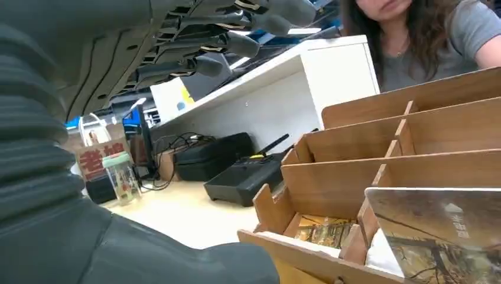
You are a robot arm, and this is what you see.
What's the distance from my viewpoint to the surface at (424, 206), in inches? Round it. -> That's 3in.
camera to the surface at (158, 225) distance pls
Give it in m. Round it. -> It's 0.50m away.
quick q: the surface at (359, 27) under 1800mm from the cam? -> Yes
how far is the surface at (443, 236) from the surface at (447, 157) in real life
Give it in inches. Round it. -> I get 3in.
